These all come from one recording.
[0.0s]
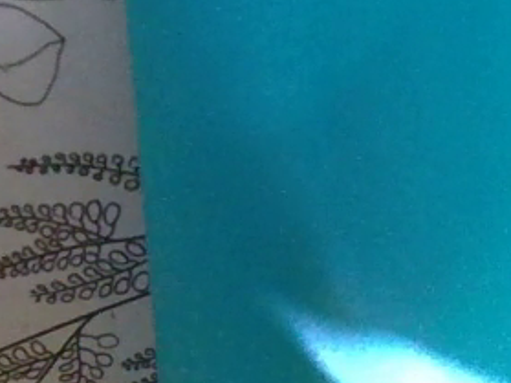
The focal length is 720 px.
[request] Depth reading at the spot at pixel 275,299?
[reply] 8.1 cm
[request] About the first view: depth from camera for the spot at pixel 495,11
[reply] 8.1 cm
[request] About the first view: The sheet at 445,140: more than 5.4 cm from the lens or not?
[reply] yes
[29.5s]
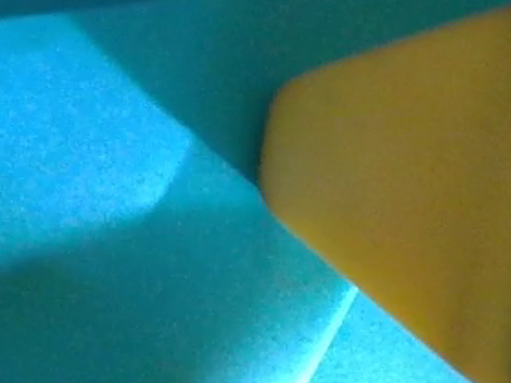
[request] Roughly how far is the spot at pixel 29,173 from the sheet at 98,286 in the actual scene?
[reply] 1.5 cm
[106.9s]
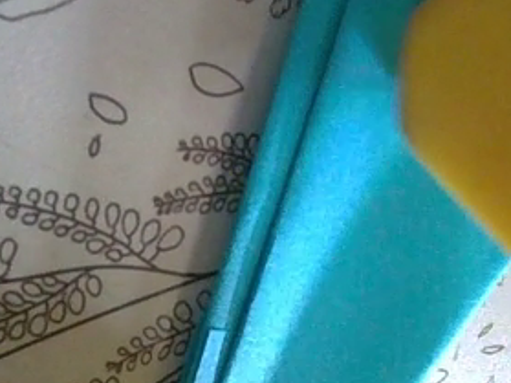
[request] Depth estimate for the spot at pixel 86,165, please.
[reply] 7.3 cm
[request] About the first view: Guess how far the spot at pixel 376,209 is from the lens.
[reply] 8.3 cm
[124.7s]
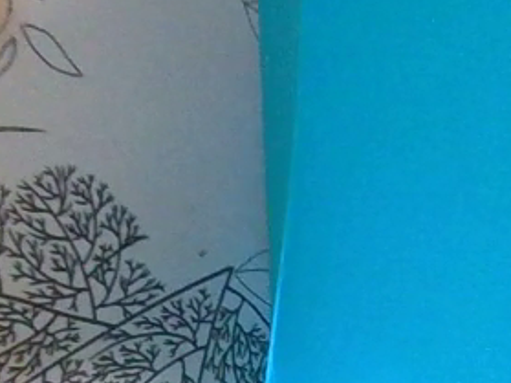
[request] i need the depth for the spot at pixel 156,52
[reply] 11.7 cm
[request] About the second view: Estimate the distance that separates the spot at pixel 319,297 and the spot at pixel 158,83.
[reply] 3.9 cm
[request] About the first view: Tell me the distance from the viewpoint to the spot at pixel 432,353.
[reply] 9.0 cm
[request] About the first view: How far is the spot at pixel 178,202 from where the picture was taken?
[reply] 7.6 cm
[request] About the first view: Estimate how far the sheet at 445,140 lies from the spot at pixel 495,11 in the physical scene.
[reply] 1.5 cm
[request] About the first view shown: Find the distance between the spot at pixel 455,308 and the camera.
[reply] 8.9 cm
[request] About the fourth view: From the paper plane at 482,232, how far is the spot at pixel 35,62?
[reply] 7.9 cm
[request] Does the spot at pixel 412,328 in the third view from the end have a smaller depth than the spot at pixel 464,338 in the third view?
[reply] yes
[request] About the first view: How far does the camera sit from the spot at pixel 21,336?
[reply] 7.6 cm
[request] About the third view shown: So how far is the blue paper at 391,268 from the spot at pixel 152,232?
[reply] 3.6 cm
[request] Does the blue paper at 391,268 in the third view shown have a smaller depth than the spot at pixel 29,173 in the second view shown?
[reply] no
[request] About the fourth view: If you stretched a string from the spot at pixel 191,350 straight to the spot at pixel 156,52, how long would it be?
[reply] 5.1 cm
